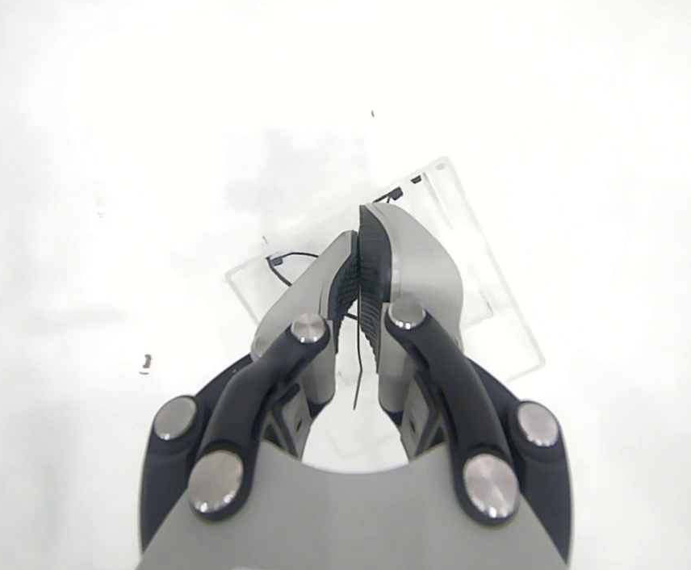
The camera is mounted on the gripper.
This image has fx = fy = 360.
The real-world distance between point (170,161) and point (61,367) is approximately 126 mm.
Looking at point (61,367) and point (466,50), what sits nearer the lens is point (466,50).
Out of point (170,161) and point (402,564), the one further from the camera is point (170,161).
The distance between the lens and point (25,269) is 183 mm.
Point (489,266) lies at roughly 179 mm from the camera.
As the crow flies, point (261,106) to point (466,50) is 95 mm.
